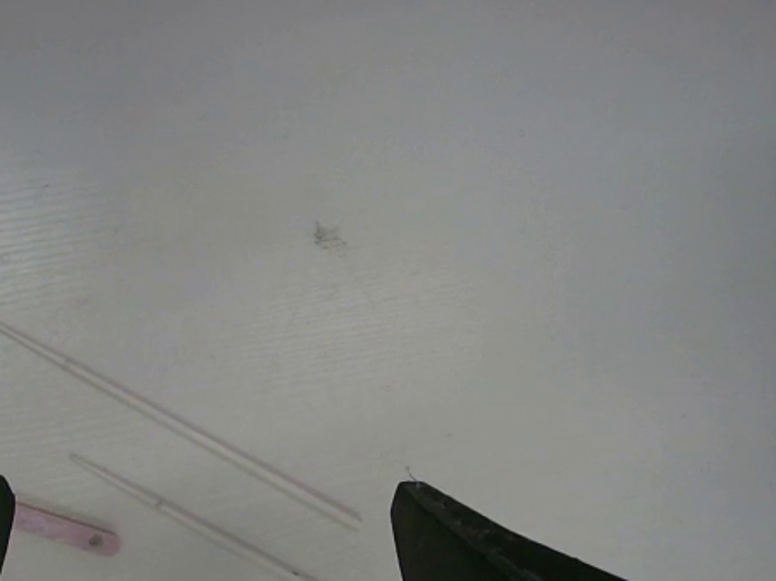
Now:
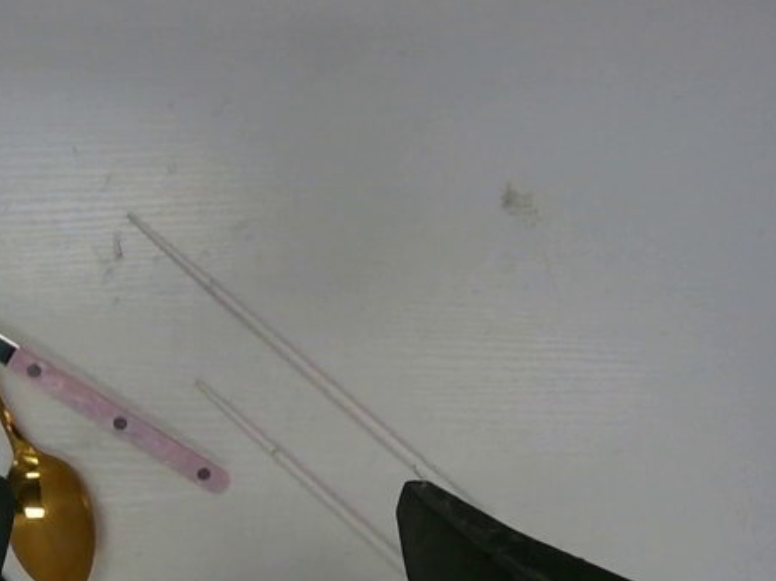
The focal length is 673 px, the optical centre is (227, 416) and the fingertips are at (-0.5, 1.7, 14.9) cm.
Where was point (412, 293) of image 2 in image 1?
[253, 334]
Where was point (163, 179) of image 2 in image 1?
out of view
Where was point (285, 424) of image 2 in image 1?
[162, 477]
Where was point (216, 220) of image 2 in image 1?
[58, 300]
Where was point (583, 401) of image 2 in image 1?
[416, 401]
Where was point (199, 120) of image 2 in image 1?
[22, 207]
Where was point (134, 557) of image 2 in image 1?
out of view
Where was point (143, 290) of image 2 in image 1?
out of view
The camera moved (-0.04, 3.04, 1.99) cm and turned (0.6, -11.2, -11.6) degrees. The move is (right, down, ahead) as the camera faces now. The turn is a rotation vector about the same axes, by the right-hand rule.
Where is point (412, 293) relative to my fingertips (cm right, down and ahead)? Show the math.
Match in image 1: (253, 334)
Lens distortion: small
Without the rotation = (253, 334) rotated by (-0.6, 11.2, 11.6) degrees = (402, 359)
Disparity in y = 359 − 293 = 66 px
Pixels from centre = 359 − 416 = -57 px
Depth = (focal length × move down − pixels from centre × move ahead) / disparity = (673 × 3.04 − (-57) × 1.99) / 66 = (2045.92 − (-113.43)) / 66 = 2159.35 / 66 = 32.7 cm
Right of the camera = (x − centre x) × depth / focal length = (412 − 227) × 32.7 / 673 = 9.0 cm
Down from the camera = (y − centre y) × depth / focal length = (293 − 416) × 32.7 / 673 = -6.0 cm
Offset = (right, down, depth) − fingertips = (9.0, -6.0, 32.7) − (-0.5, 1.7, 14.9) = (9.5, -7.7, 17.8) cm
Between the fingers? no
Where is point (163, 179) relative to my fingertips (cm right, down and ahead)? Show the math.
Match in image 1: out of view, so can't triangulate
Depth ≈ 31.2 cm
Right of the camera = (x − centre x) × depth / focal length = (163 − 227) × 31.2 / 673 = -3.0 cm
Down from the camera = (y − centre y) × depth / focal length = (179 − 416) × 31.2 / 673 = -11.0 cm
Offset = (right, down, depth) − fingertips = (-3.0, -11.0, 31.2) − (-0.5, 1.7, 14.9) = (-2.5, -12.7, 16.3) cm
Between the fingers? no
